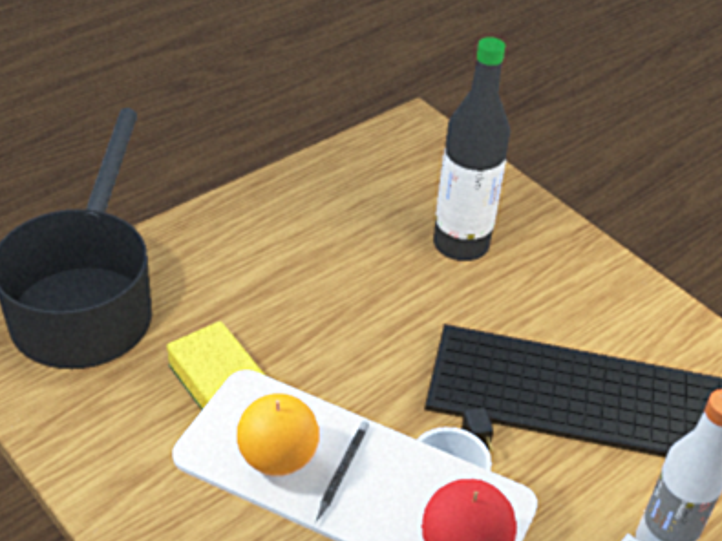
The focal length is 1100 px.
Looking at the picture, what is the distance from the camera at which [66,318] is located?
1206mm

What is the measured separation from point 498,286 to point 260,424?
1.992 feet

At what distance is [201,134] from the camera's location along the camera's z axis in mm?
2731

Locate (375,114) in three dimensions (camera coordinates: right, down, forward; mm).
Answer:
(38, -398, 2829)

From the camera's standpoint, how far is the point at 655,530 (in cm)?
108.7

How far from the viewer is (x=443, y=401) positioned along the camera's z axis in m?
1.24

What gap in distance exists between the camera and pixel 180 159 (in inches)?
104.54

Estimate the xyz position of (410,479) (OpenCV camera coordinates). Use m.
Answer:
(0.040, 0.171, 0.894)

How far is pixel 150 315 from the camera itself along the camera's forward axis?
1320 mm

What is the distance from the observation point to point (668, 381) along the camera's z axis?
4.189 feet

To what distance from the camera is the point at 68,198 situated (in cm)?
253.6

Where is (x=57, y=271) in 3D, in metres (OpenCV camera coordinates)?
(-0.370, 0.002, 1.369)

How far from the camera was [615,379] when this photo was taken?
1.27 metres

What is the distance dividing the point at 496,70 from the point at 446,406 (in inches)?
15.16
